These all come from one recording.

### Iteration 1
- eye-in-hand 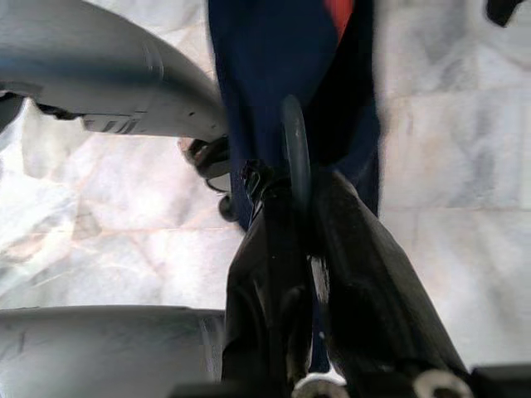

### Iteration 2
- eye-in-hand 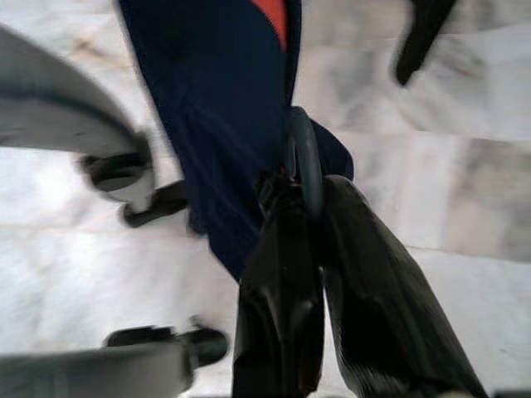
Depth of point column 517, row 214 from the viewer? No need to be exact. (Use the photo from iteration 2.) Relative to the camera, point column 517, row 214 sits at a depth of 813 mm.
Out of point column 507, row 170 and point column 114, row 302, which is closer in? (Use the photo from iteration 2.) From the camera's viewpoint, the closer of point column 507, row 170 and point column 114, row 302 is point column 114, row 302.

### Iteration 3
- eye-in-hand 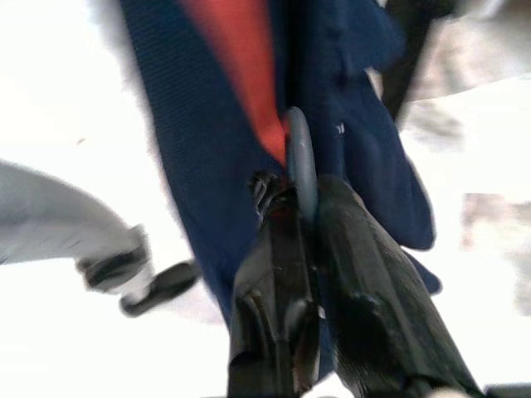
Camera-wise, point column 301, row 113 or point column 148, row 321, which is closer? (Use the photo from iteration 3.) From the camera's viewpoint, the closer of point column 301, row 113 and point column 148, row 321 is point column 301, row 113.
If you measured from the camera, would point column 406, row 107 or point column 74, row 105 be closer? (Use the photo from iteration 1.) Of point column 74, row 105 and point column 406, row 107, the one nearer the lens is point column 74, row 105.

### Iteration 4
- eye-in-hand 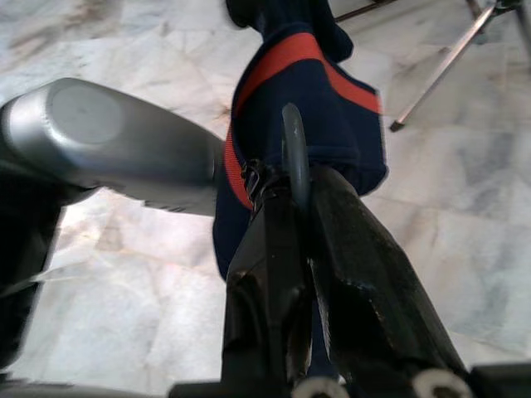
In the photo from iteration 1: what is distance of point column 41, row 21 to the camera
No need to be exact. Measured from the camera, point column 41, row 21 is 220 mm away.
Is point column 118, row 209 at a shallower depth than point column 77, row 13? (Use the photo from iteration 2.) yes
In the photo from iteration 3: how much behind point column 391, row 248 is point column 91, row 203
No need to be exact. From the camera, point column 91, row 203 is more distant than point column 391, row 248 by 317 mm.
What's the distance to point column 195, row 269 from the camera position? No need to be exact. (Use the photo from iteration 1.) Measured from the camera, point column 195, row 269 is 786 mm away.
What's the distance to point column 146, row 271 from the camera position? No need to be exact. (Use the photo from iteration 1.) Point column 146, row 271 sits 822 mm from the camera.
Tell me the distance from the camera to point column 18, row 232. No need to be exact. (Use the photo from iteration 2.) From the lens, point column 18, row 232 is about 737 mm away.
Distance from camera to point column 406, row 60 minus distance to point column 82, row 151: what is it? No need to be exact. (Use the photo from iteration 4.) Along the depth axis, point column 406, row 60 lies beyond point column 82, row 151 by 767 mm.
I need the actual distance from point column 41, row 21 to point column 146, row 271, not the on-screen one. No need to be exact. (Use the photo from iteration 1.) Point column 146, row 271 lies at a distance from point column 41, row 21 of about 688 mm.
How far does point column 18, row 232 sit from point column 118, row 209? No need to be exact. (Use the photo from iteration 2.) Straight-line distance, point column 118, row 209 to point column 18, row 232: 218 mm.
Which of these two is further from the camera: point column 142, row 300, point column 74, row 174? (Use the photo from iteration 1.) Out of point column 142, row 300 and point column 74, row 174, the one further from the camera is point column 74, row 174.
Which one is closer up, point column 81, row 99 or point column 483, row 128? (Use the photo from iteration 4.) In the comparison between point column 81, row 99 and point column 483, row 128, the closer to the camera is point column 81, row 99.
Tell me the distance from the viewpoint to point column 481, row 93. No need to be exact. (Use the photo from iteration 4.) From the lens, point column 481, row 93 is about 949 mm away.
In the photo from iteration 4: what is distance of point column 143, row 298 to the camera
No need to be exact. The range from the camera to point column 143, row 298 is 873 mm.
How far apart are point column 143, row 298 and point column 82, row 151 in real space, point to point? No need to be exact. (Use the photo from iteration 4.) A string stretched from point column 143, row 298 to point column 82, row 151 would measure 719 mm.
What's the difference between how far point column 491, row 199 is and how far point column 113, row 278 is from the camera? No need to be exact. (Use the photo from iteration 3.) Relative to point column 113, row 278, point column 491, row 199 is further back by 395 mm.
